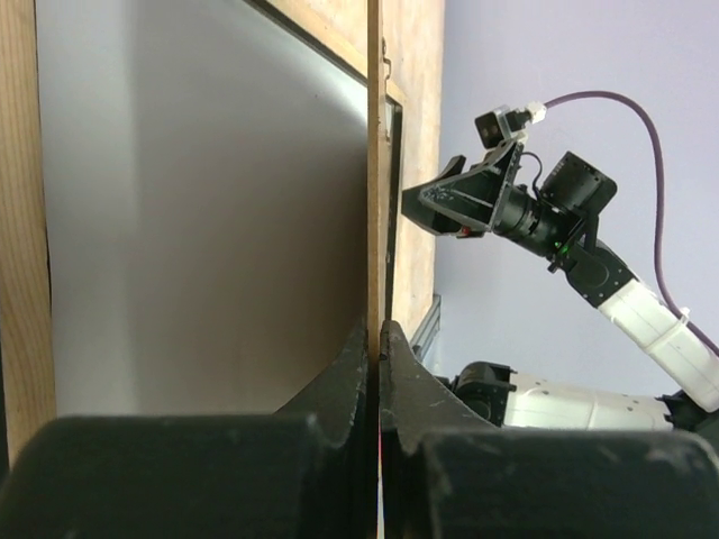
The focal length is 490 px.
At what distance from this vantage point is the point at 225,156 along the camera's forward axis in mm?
256

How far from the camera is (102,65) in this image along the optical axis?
0.586 feet

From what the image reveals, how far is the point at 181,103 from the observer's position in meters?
0.220

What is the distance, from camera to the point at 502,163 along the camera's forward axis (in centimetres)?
50.1

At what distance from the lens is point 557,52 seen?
0.788 metres

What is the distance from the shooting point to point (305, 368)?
377 mm

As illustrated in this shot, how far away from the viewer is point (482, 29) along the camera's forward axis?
81.5 centimetres

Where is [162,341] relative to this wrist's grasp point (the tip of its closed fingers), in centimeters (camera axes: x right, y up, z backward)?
(-9.5, -1.4, -7.5)

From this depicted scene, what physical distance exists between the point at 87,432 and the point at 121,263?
180 mm

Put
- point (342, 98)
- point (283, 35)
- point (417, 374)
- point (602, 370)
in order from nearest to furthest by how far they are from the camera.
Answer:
1. point (417, 374)
2. point (283, 35)
3. point (342, 98)
4. point (602, 370)

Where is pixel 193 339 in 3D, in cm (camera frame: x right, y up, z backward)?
(-8.2, -3.5, -24.5)

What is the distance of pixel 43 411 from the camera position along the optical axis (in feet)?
0.551

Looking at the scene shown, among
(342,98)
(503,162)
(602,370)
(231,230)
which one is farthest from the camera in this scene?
(602,370)

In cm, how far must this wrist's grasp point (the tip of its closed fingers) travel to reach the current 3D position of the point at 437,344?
85.9

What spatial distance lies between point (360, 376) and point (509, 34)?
2.820 ft

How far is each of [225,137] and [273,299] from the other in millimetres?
111

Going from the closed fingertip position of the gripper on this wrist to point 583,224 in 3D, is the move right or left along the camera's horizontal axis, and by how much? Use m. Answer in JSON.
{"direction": "right", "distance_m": 0.250}

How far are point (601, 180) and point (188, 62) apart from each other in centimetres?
46.5

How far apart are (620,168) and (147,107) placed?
0.806m

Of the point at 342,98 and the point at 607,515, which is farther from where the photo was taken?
the point at 342,98

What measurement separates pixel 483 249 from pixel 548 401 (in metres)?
0.381

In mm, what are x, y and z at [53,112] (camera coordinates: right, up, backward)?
(-101, 52, -163)

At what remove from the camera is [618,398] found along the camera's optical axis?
0.600 m

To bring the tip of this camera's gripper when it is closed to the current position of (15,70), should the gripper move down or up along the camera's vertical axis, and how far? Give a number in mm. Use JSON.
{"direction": "up", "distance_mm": 79}

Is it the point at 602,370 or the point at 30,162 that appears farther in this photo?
the point at 602,370

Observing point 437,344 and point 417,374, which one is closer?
point 417,374

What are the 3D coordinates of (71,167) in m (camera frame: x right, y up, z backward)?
(-0.100, 0.035, -0.171)
